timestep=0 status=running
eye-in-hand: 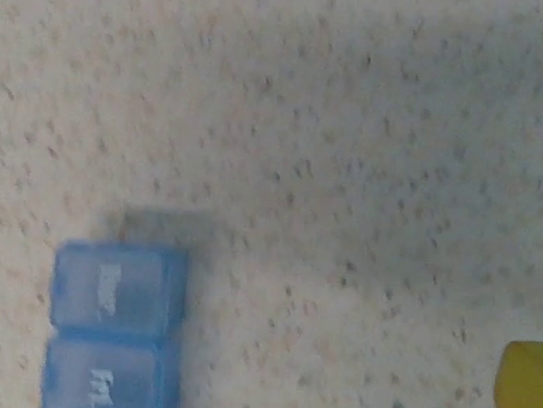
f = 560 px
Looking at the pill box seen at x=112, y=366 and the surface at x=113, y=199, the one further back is the surface at x=113, y=199.
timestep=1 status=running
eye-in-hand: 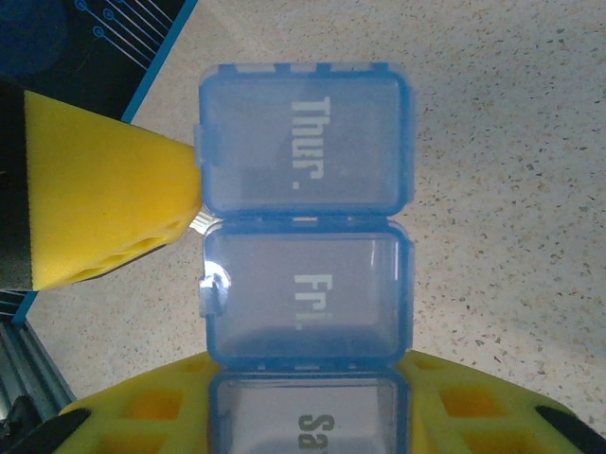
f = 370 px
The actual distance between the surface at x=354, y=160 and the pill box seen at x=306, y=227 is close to 1.5 cm.
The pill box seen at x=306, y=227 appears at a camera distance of 6.9 cm.
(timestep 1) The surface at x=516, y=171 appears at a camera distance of 23.4 cm.
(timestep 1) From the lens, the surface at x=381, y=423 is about 7.0 cm away.
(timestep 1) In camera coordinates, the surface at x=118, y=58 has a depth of 66.6 cm.
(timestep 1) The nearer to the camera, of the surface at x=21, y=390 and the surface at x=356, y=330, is the surface at x=356, y=330.
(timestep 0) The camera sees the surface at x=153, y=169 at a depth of 19.5 cm.
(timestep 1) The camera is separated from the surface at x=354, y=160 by 6.8 cm.
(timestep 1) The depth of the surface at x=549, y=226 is 21.2 cm.
